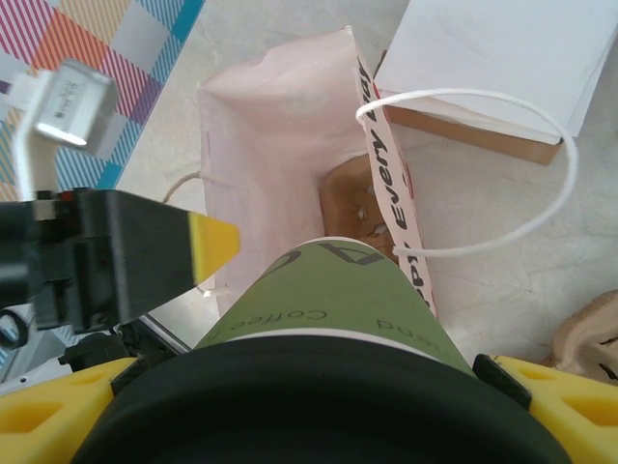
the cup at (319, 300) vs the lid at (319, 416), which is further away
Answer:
The farther one is the cup.
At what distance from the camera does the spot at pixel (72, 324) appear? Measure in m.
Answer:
Looks like 0.163 m.
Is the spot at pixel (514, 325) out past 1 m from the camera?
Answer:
No.
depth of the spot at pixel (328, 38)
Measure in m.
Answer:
0.232 m or so.
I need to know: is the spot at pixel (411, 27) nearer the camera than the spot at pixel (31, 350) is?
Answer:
Yes.
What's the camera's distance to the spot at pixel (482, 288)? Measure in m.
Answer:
Maybe 0.411 m.
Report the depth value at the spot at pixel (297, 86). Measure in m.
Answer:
That's 0.266 m.
